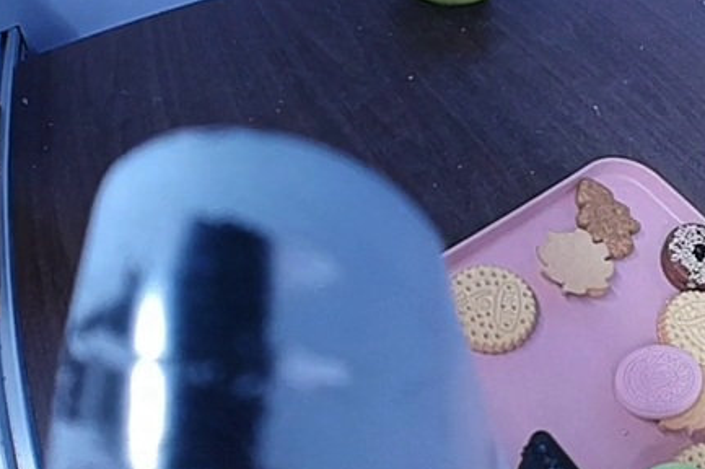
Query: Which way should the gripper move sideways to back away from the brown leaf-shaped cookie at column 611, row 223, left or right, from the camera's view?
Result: Left.
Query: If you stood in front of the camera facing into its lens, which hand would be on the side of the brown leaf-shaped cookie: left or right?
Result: Left.
